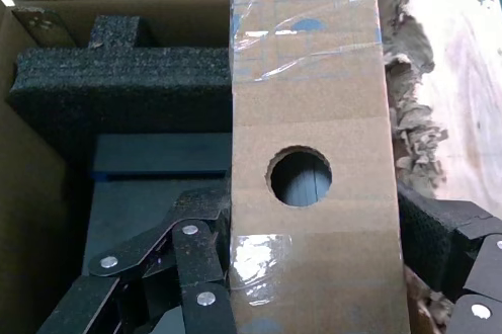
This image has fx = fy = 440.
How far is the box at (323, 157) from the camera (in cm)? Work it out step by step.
True size ≈ 4.7 cm
Endpoints: (232, 164), (391, 153)
Size in pixels = √((391 − 232)² + (164 − 153)²) = 159 px
Depth = focal length × true size / size in pixels = 440 × 4.7 / 159 = 13.0 cm
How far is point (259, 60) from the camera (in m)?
0.137
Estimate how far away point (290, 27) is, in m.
0.140
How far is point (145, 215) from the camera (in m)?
0.442
